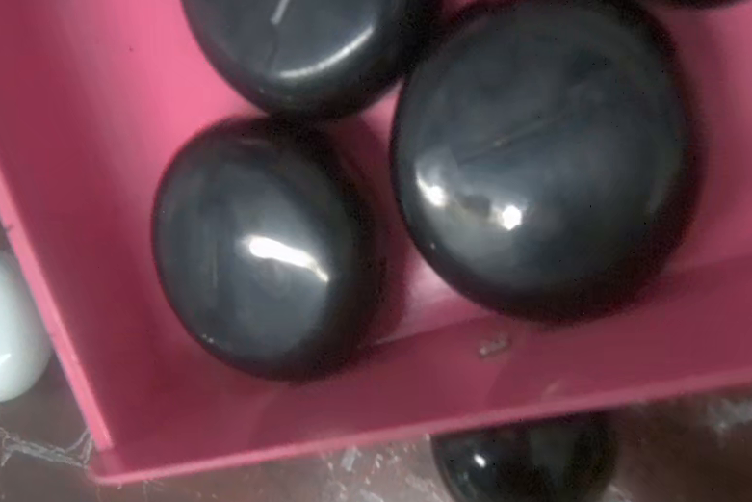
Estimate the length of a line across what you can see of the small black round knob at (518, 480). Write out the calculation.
Physical size ≈ 2.6 cm
Endpoints: (449, 491), (614, 466)
Size in pixels = √((614 - 449)² + (491 - 466)²) = 167 px
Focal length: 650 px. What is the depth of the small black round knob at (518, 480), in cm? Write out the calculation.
Depth = focal length × physical size / size in pixels = 650 × 2.6 / 167 = 10.1 cm
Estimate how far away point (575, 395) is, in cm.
8.0
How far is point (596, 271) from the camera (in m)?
0.095
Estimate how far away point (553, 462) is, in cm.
9.9
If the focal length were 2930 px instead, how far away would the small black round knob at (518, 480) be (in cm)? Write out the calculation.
Depth = focal length × physical size / size in pixels = 2930 × 2.6 / 167 = 45.6 cm
